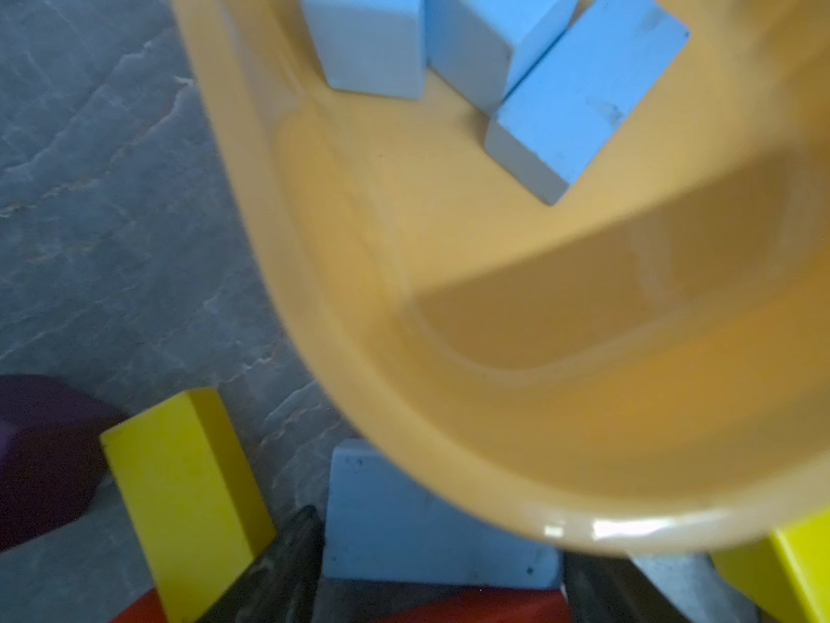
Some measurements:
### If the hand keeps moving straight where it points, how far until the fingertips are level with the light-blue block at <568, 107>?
5.0 centimetres more.

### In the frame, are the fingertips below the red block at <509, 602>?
No.

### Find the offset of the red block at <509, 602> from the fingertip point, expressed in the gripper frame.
I'd say 1.7 centimetres right, 0.8 centimetres down and 1.7 centimetres back.

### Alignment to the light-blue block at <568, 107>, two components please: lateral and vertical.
3.6 centimetres right and 9.2 centimetres up should do it.

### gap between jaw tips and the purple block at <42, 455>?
The gap is 9.4 centimetres.

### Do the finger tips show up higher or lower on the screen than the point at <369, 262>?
The finger tips are lower in the picture.

